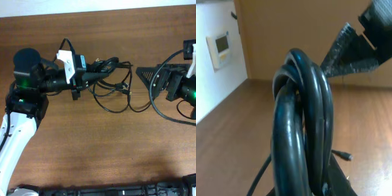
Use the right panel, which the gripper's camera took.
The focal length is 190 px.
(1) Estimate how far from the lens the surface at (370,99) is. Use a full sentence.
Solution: Looking through the camera, the surface at (370,99) is about 78.9 cm away.
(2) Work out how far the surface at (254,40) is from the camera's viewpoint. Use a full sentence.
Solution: Relative to the camera, the surface at (254,40) sits at a depth of 95.5 cm.
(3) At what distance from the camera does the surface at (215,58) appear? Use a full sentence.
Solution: The camera is separated from the surface at (215,58) by 75.9 cm.
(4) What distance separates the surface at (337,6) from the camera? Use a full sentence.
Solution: The range from the camera to the surface at (337,6) is 77.0 cm.
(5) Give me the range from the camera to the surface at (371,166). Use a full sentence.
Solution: Relative to the camera, the surface at (371,166) sits at a depth of 48.7 cm.
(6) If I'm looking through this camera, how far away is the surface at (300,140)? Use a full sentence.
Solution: In this image, the depth of the surface at (300,140) is roughly 6.7 cm.
